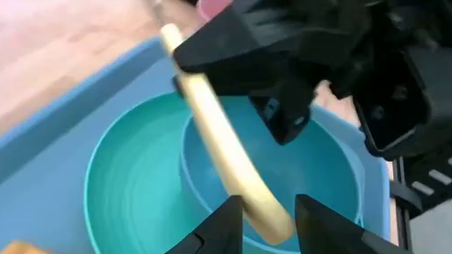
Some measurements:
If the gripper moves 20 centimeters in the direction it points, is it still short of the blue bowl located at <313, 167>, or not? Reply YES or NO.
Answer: NO
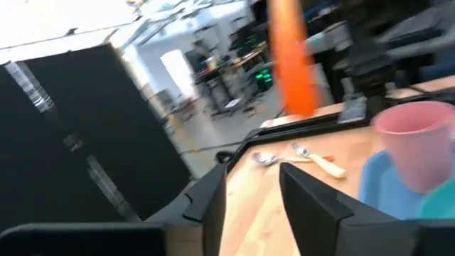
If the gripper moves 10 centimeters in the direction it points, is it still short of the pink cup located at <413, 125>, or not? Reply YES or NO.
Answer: YES
